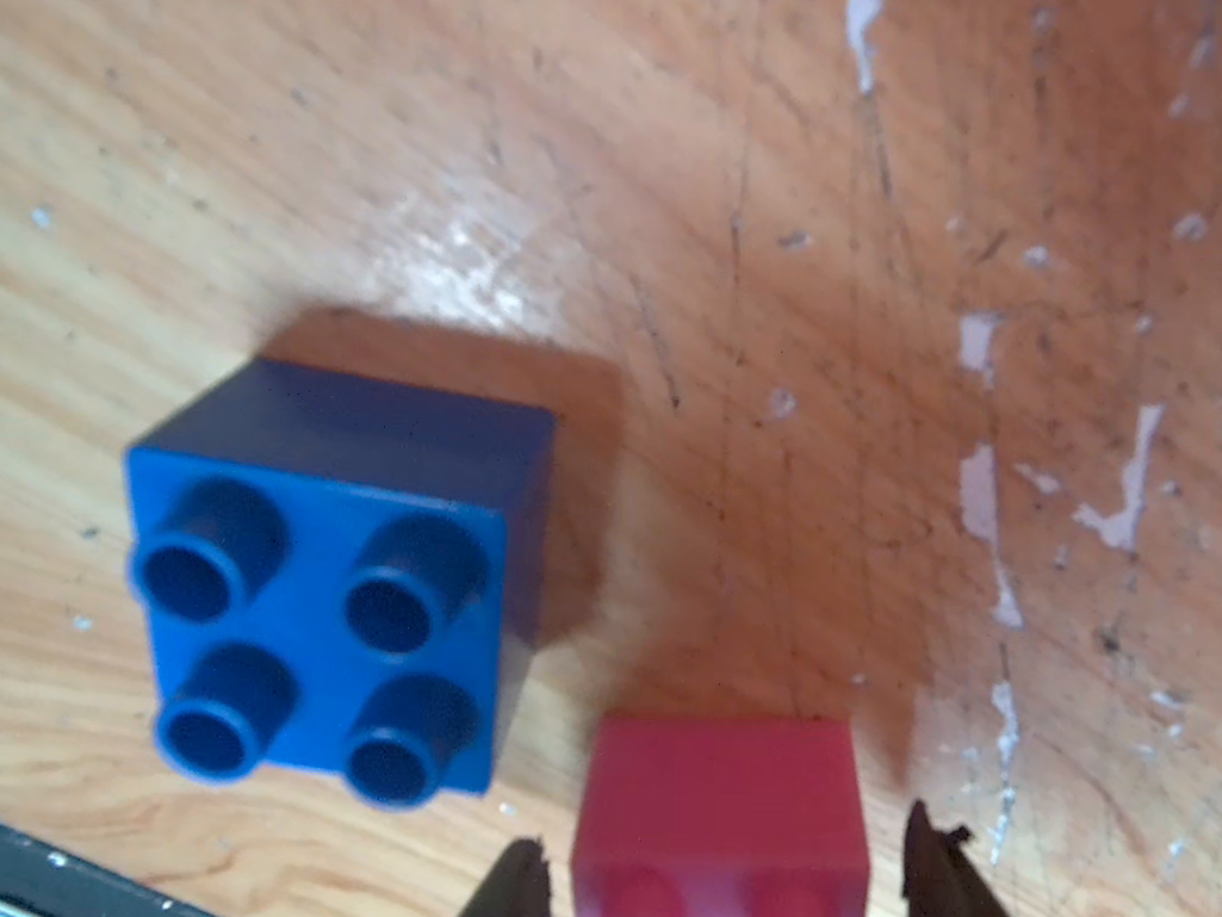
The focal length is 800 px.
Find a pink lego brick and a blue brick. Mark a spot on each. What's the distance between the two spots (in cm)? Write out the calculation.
Pink lego brick: at (724, 855), depth ≈ 8.2 cm
Blue brick: at (335, 503), depth ≈ 6.7 cm
Difference in the image plane ≈ 4.7 cm
Depth difference = 8.2 − 6.7 = 1.5 cm
Total distance = √(difference in the image plane² + depth difference²) = √(4.7² + 1.5²) = 4.9 cm
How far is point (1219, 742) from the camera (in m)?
0.10
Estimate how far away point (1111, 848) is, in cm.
10.8
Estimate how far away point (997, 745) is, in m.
0.10
